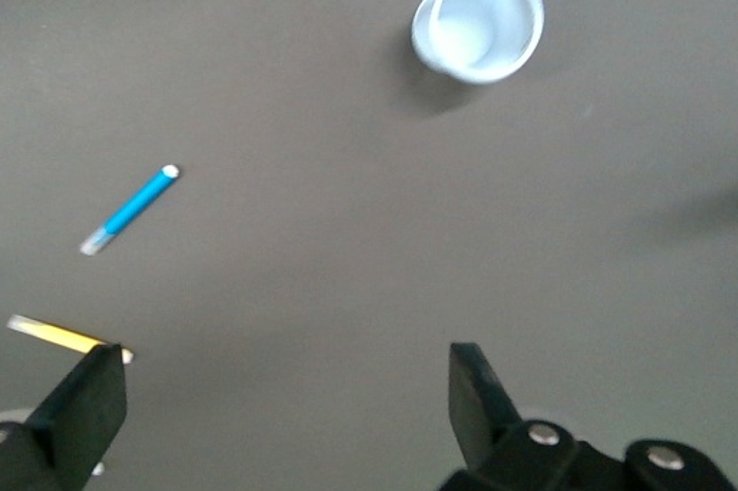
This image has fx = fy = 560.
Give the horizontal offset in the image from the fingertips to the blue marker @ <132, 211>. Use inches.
Left 6.7 in.
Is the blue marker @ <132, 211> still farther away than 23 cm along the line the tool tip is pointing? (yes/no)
Yes.
